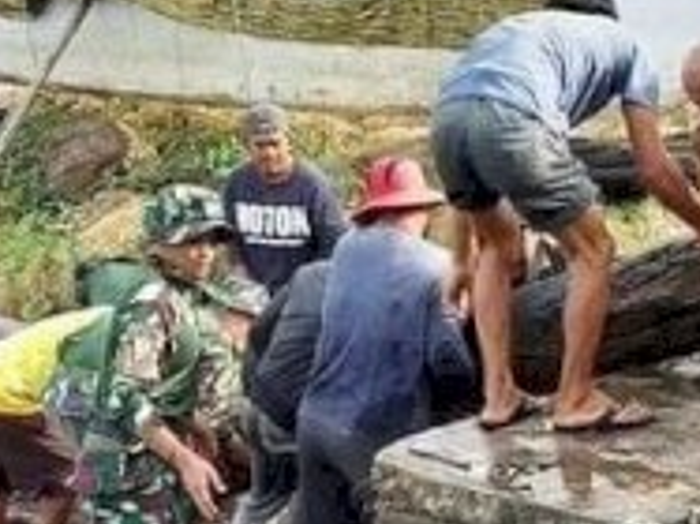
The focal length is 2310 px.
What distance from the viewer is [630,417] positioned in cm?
675

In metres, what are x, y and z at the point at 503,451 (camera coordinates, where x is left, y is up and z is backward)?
(-0.43, -0.54, -6.53)

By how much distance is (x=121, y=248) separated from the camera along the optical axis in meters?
13.2

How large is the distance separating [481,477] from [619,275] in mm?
1211

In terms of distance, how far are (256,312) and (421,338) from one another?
0.93 m

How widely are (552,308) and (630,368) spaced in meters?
0.48

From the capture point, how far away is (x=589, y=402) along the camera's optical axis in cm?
674

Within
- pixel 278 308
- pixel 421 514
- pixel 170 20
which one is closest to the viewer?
pixel 421 514

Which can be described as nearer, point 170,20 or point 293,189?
point 293,189

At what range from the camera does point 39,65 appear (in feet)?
51.0

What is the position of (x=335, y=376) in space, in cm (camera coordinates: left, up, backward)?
(5, -35, -716)

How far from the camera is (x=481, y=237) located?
704cm

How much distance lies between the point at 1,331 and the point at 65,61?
6.22 metres

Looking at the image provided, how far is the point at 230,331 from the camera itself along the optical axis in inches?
305

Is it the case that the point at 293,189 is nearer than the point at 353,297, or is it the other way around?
the point at 353,297

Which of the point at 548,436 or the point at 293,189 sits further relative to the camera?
the point at 293,189

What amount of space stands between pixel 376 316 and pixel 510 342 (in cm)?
42

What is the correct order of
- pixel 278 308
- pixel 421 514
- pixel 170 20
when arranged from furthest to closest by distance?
1. pixel 170 20
2. pixel 278 308
3. pixel 421 514

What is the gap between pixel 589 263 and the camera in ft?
22.4

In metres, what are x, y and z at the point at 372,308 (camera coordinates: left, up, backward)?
(-0.07, -0.14, -7.07)

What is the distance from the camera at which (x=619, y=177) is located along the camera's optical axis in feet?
26.4

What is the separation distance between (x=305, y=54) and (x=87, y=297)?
551 cm

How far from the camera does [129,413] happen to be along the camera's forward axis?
6.87m
